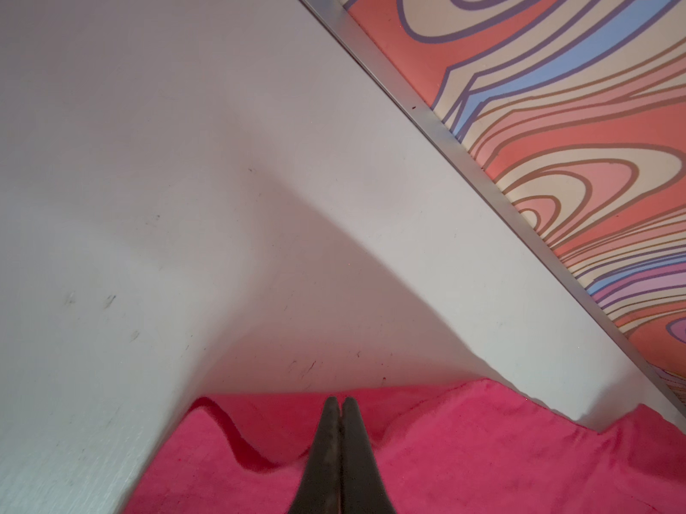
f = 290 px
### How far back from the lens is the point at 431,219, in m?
Somewhere near 0.225 m.

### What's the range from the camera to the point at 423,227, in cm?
Roughly 22.1 cm from the viewpoint.

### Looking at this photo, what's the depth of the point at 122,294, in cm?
The depth is 13.0 cm.

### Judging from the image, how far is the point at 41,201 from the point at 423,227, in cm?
Close to 21.3 cm.

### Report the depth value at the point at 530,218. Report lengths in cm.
It's about 31.4 cm away.

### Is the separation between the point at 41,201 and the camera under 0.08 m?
no

